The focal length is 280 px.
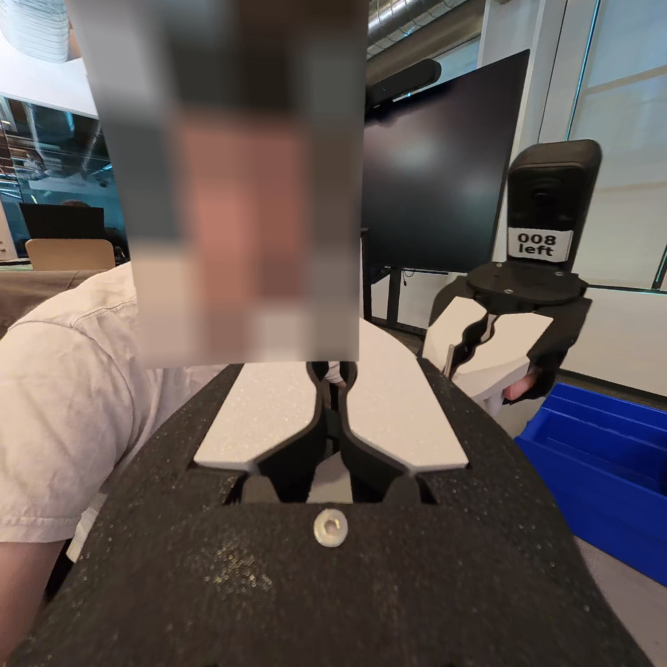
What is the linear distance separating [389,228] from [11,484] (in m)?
1.928

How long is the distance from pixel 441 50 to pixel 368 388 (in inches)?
147.10

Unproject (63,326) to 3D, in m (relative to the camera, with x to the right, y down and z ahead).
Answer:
(-0.248, -0.007, 0.257)

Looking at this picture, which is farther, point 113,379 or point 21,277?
point 21,277

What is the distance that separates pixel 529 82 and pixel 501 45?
1.504 feet

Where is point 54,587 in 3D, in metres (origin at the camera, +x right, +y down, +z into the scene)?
(-0.359, 0.327, 0.360)

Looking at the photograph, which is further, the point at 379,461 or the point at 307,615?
the point at 379,461

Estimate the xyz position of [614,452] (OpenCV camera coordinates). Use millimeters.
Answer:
(428, 182, 426)

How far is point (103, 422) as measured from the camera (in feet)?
0.858

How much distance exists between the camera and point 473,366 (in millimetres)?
161

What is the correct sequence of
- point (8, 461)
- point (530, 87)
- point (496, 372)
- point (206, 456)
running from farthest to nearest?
point (530, 87) → point (8, 461) → point (496, 372) → point (206, 456)

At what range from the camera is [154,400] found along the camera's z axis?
0.312 meters

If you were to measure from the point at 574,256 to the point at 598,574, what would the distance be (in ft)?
1.071

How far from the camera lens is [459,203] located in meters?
1.521

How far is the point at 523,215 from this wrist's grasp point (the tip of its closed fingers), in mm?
162

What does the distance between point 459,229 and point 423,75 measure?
31.05 inches

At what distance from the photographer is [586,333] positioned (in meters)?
2.214

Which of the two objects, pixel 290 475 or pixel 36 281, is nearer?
pixel 290 475

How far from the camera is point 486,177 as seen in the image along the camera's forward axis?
141.3 centimetres

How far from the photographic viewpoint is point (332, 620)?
3.9 cm

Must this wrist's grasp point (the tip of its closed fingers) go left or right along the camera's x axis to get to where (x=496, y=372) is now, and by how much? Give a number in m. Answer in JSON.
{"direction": "right", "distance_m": 0.092}

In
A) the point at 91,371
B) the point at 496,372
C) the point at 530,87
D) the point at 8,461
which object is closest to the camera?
the point at 496,372

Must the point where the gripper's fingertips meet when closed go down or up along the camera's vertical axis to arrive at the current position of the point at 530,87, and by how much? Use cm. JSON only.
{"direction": "up", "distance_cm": 168.5}

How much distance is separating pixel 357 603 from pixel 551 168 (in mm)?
224

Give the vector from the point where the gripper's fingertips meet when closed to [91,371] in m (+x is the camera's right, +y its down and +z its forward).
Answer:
(-0.224, 0.046, 0.118)

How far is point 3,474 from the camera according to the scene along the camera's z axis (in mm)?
198

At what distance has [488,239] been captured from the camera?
57.53 inches
